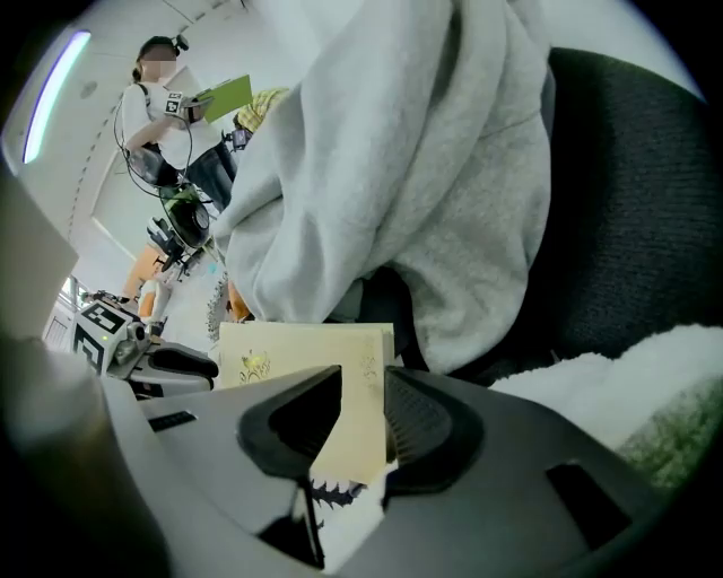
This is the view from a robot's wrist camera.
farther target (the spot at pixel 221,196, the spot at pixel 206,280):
spot at pixel 206,280
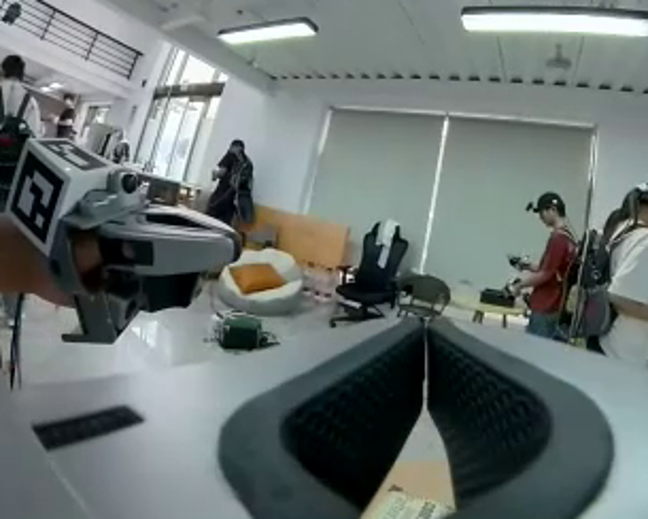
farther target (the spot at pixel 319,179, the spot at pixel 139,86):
spot at pixel 139,86
